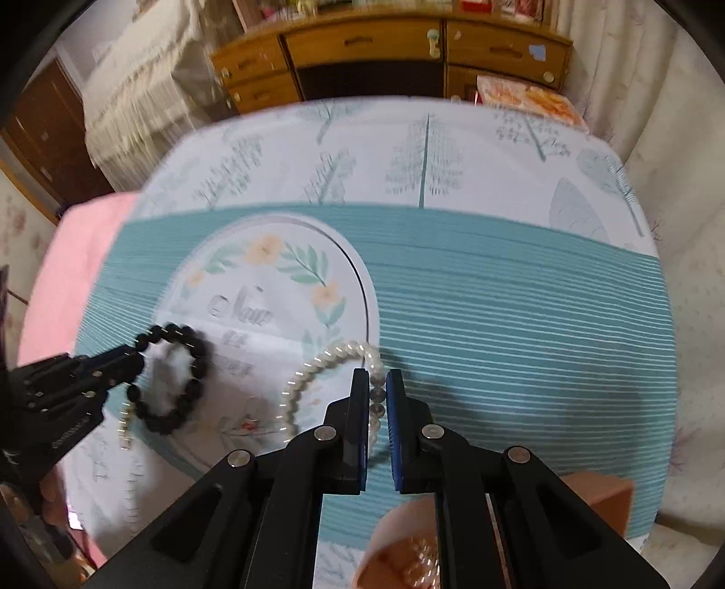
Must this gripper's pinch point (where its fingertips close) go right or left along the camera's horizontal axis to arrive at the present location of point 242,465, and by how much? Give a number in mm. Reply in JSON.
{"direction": "left", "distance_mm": 37}

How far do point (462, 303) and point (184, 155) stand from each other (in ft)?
1.463

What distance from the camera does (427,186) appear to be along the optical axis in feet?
0.655

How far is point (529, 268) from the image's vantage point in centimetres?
16.4

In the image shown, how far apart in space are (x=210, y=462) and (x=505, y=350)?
0.204 m

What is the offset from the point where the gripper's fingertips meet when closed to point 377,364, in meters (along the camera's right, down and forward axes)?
(0.000, -0.010, 0.006)

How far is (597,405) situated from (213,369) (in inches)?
10.17

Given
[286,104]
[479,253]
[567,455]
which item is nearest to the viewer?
[567,455]

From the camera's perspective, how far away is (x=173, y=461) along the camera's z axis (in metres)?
0.145

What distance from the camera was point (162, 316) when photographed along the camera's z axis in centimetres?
19.3

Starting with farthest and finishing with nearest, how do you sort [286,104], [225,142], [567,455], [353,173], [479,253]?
1. [286,104]
2. [225,142]
3. [353,173]
4. [479,253]
5. [567,455]

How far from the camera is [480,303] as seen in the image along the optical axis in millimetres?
160

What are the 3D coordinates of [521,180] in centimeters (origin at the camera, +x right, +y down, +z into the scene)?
(12.5, -11.1, 19.3)

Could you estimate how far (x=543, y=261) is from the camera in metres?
0.164

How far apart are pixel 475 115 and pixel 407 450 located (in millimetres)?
319

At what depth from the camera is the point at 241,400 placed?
15.7 centimetres

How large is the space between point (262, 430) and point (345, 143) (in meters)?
0.256

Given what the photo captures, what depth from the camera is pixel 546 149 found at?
20.7cm

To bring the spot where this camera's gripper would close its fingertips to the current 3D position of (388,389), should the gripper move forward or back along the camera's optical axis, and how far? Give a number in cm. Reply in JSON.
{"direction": "back", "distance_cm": 2.1}

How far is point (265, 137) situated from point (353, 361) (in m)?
0.289

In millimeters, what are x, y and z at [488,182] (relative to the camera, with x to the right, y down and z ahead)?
(93, -105, 195)

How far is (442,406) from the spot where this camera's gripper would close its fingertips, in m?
0.041

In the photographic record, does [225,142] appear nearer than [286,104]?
Yes

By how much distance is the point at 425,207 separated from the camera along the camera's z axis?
19.2 cm

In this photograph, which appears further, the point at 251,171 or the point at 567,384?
the point at 251,171

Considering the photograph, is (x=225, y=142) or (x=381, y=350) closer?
(x=381, y=350)

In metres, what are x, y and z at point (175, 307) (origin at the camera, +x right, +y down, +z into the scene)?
(-0.171, -0.003, 0.194)
